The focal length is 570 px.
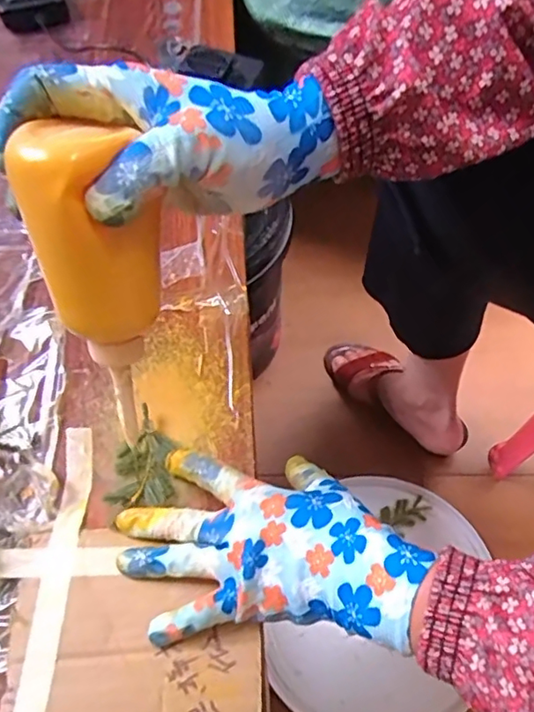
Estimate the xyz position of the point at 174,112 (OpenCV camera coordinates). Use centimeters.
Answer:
(-4.1, -11.0, 28.0)

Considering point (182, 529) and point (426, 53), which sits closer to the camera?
point (426, 53)

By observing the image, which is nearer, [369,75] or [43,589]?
[369,75]

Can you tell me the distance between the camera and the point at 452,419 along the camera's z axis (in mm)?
658

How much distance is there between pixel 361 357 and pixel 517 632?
58.1 cm

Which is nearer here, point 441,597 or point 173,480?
point 441,597

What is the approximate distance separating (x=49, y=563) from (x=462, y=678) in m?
0.261

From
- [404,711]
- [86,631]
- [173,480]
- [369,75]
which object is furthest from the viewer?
[404,711]

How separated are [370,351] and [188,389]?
435 mm

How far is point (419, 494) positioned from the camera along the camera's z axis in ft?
2.295

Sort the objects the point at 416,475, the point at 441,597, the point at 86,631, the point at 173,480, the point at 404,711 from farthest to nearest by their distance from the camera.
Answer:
1. the point at 416,475
2. the point at 404,711
3. the point at 173,480
4. the point at 86,631
5. the point at 441,597

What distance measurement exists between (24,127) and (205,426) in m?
0.223

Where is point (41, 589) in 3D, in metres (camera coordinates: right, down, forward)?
(-0.141, 0.149, 0.363)

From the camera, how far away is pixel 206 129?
10.91 inches

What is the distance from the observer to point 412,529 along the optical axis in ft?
2.228

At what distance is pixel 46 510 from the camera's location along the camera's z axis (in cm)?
39.3

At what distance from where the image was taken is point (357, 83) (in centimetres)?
30.8

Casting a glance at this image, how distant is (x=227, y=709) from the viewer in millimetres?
316

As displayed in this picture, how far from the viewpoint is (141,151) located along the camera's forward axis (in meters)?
0.268

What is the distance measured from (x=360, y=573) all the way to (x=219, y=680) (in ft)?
0.366

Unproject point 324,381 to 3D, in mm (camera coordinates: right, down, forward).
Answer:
(89, 41, 851)

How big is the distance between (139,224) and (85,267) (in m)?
0.033

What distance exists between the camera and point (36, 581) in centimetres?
36.6
